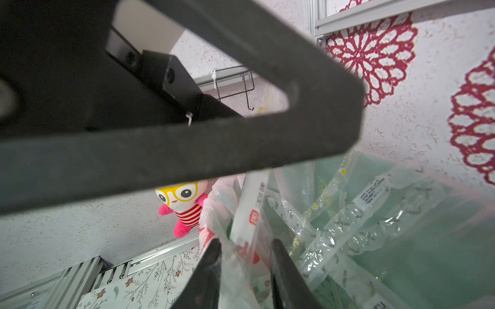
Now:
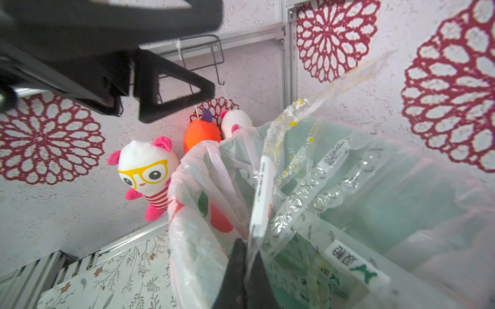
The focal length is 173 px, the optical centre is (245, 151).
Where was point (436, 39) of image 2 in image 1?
[488, 64]
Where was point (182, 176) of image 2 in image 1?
[213, 203]
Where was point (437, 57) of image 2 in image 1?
[492, 83]
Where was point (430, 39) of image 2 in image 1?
[481, 64]
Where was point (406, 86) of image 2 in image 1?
[454, 113]
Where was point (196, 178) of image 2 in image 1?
[226, 205]
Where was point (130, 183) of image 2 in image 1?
[164, 199]
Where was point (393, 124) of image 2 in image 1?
[439, 153]
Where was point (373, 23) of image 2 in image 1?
[410, 49]
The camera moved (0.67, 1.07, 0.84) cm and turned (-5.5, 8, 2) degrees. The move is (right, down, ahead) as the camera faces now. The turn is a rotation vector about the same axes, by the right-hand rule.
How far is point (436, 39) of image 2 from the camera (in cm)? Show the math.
Same point in image 1: (488, 64)
Lens distortion: small, but non-square pixels can throw off triangulation
Estimated depth ≈ 23.9 cm
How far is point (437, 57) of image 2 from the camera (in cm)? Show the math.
Same point in image 1: (492, 83)
Lens distortion: small, but non-square pixels can throw off triangulation
Estimated depth ≈ 24.4 cm
